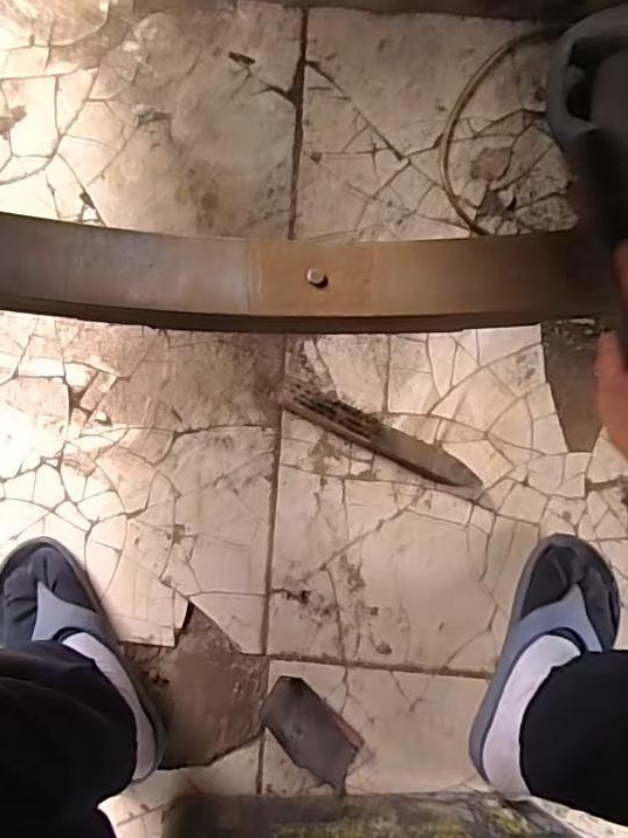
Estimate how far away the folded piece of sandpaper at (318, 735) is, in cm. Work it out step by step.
Edge pixels: (269, 692), (348, 772)
Physical span parallel to the image plane ≈ 11.1 cm
Span in pixels = sqrt((348 - 269)^2 + (772 - 692)^2) = 112 px
Focal length ≈ 650 px
Distance from the camera = focal length * physical span / span in pixels = 650 * 11.1 / 112 = 64.4 cm
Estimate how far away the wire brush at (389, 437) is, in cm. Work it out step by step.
Edge pixels: (283, 390), (481, 486)
Physical span parallel to the image plane ≈ 24.4 cm
Span in pixels = sqrt((481 - 283)^2 + (486 - 390)^2) = 220 px
Distance from the camera = focal length * physical span / span in pixels = 650 * 24.4 / 220 = 72.1 cm
